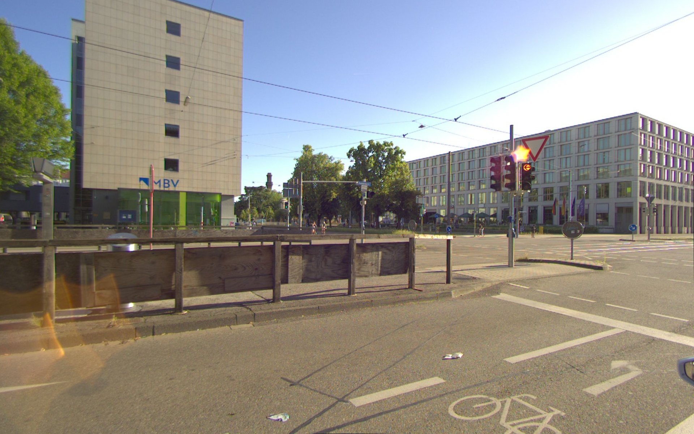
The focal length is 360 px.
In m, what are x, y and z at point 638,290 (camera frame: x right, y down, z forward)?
(6.36, 1.51, 7.83)

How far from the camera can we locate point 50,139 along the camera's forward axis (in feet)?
87.6

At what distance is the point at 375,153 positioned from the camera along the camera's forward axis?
68012mm

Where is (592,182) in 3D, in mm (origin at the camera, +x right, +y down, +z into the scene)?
(51979, -7538, 75978)

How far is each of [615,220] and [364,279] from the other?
85789 millimetres

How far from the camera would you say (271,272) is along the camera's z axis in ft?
18.7

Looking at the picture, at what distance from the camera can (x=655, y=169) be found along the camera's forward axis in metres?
75.6

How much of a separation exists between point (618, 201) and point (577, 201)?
26.5ft

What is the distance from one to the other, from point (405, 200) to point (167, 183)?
36.8 metres

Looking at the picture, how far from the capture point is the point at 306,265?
6.07m

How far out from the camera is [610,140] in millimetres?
73091

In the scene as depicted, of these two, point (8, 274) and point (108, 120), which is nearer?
point (8, 274)

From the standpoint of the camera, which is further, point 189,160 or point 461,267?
point 189,160

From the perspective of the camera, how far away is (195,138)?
36.8 metres

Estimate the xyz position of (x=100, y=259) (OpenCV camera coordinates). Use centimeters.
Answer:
(-323, 49, 461)

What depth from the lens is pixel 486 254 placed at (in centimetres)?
1532

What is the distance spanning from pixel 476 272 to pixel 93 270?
27.8ft

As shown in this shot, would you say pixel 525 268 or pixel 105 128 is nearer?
pixel 525 268

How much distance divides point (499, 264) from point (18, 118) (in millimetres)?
28734

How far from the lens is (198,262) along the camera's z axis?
5.21m

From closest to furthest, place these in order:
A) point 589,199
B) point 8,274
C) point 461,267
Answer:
point 8,274
point 461,267
point 589,199

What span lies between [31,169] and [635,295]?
17.8m

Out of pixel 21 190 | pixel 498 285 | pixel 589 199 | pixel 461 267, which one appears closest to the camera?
pixel 498 285
